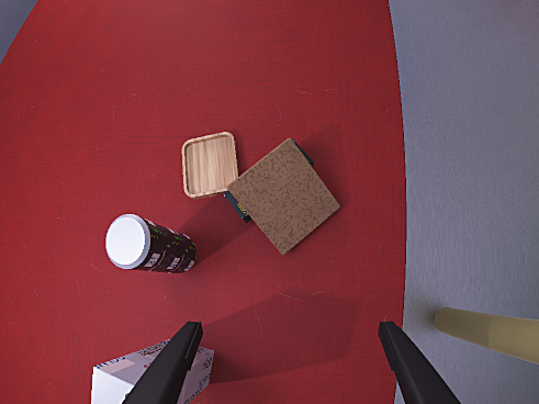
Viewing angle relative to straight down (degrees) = 16
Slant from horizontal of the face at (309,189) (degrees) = 28
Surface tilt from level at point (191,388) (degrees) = 90
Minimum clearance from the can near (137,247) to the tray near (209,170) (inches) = 2.0
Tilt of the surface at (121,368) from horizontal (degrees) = 90
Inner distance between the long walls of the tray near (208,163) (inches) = 2.7
